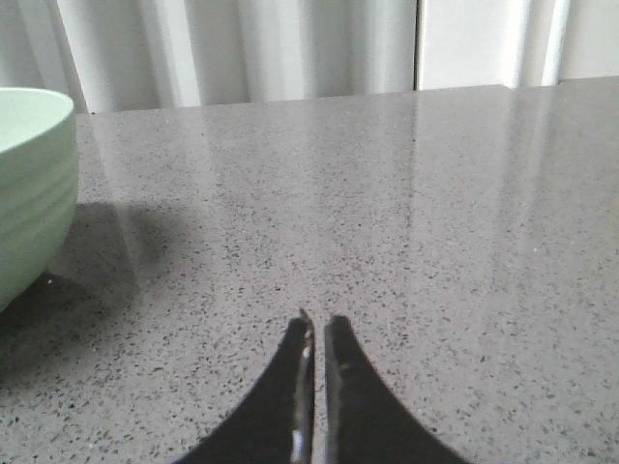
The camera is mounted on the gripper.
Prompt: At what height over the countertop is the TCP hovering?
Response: The tips are 71mm up.

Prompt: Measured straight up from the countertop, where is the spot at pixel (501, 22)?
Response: It's 78mm up.

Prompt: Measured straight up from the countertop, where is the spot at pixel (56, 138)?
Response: It's 92mm up.

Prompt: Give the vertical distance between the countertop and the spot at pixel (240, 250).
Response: Its height is 0mm.

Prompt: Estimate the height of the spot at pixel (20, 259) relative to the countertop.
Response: Its height is 45mm.

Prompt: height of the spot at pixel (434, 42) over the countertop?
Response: It's 60mm up.

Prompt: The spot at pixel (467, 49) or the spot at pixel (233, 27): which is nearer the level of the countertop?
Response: The spot at pixel (467, 49) is lower.

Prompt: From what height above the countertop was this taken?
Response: It's 155mm up.

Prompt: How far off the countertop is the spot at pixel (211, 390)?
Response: It's 0mm up.

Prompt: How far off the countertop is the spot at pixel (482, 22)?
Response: Its height is 80mm.

